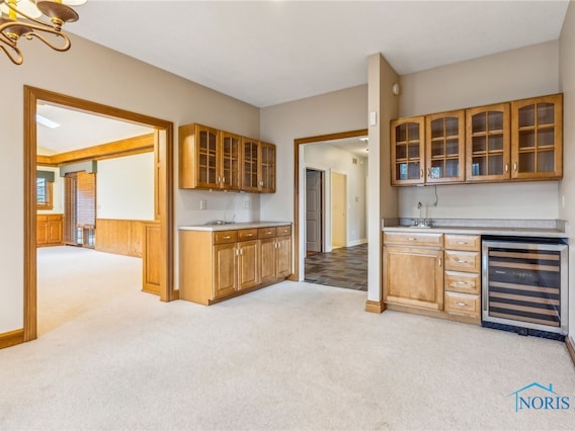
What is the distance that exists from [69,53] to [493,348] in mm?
4534

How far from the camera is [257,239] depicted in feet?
14.2

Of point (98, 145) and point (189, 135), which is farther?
point (98, 145)

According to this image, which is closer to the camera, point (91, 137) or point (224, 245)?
point (224, 245)

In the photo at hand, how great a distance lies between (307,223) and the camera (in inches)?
321

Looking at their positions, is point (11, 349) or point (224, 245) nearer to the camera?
point (11, 349)

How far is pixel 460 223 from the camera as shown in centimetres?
364

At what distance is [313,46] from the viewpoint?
331 centimetres

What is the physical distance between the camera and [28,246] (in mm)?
2815

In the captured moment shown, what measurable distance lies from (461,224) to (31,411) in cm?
399

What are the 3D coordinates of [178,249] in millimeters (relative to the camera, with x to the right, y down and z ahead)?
(-1351, 422, 4055)

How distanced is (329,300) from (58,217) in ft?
30.6

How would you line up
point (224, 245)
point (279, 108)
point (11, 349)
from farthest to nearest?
point (279, 108)
point (224, 245)
point (11, 349)

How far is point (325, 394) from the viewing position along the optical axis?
193 centimetres

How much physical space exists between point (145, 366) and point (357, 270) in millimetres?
3995

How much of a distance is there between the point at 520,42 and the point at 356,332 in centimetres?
330

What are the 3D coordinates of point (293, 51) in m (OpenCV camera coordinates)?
(0.06, -1.76, 3.43)

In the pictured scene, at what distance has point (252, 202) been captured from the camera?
17.2 ft

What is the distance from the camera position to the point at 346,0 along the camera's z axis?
8.48ft

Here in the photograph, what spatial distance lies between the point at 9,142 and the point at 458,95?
14.4ft

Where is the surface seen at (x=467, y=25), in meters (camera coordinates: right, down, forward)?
(1.66, -1.75, 2.90)

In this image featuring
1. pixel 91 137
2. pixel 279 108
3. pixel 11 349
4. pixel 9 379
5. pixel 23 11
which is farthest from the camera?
pixel 91 137

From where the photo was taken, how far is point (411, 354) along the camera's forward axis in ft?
7.98
